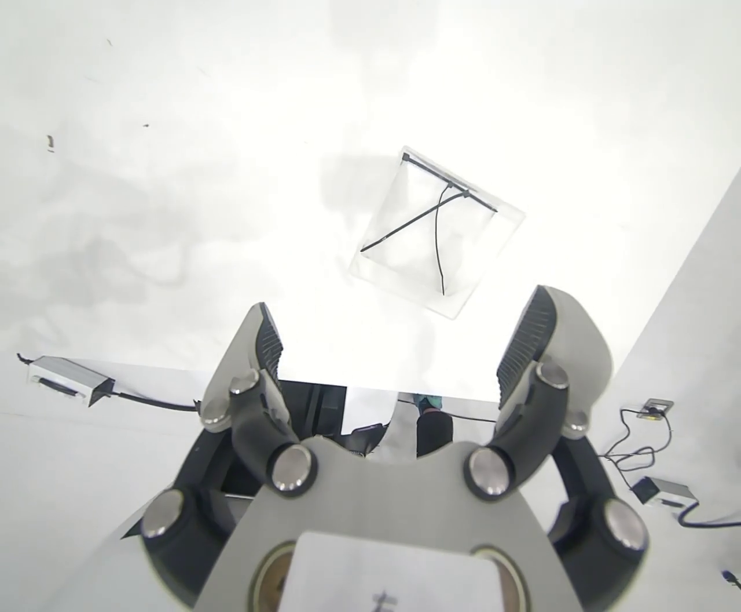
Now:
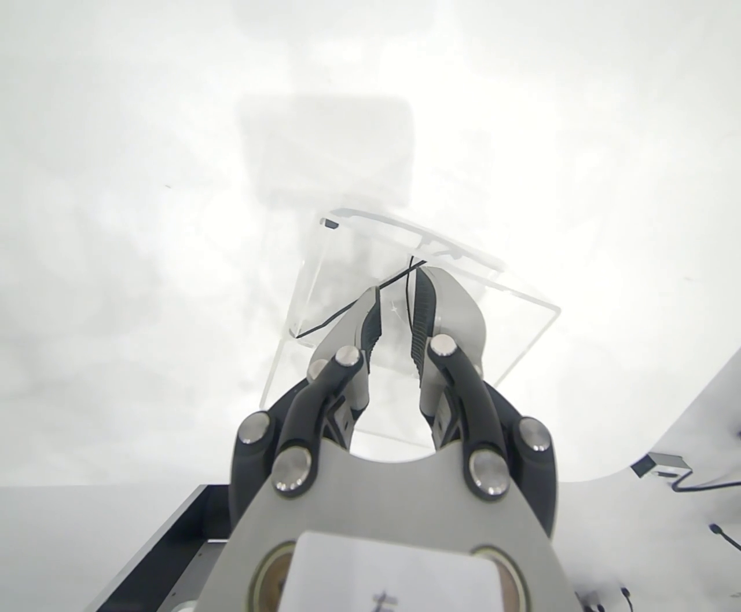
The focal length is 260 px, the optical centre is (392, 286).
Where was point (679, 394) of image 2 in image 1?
[630, 324]
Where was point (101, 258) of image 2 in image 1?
[260, 184]
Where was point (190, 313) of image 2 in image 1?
[299, 225]
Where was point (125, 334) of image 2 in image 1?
[257, 238]
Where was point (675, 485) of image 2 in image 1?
[681, 518]
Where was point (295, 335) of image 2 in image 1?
[360, 249]
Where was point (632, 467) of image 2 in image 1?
[633, 489]
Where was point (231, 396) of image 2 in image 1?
[309, 294]
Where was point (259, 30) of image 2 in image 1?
[377, 62]
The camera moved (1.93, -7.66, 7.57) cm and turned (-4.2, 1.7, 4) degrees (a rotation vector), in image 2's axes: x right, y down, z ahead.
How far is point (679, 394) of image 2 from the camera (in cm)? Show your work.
Same point in image 1: (630, 324)
Lens distortion: small
Without the rotation = (630, 324) rotated by (4.2, -1.7, -4) degrees = (616, 288)
Parallax in y = 288 − 394 = -106 px
Pixels from centre = 288 − 286 = 2 px
Depth = (focal length × move down − pixels from centre × move ahead) ÷ parallax = (260 × (-7.66) − 2 × 7.57) ÷ (-106) = (-1991.6 − 15.14) ÷ (-106) = -2006.74 ÷ (-106) = 18.9 cm
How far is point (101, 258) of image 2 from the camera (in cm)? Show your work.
Same point in image 1: (260, 184)
Lens distortion: small
Without the rotation = (260, 184) rotated by (4.2, -1.7, -4) degrees = (238, 170)
Parallax in x = 238 − 101 = 137 px
Pixels from centre = 238 − 392 = -154 px
Depth = (focal length × move right − pixels from centre × move ahead) ÷ parallax = (260 × 1.93 − (-154) × 7.57) ÷ 137 = (501.8 − (-1165.78)) ÷ 137 = 1667.58 ÷ 137 = 12.2 cm
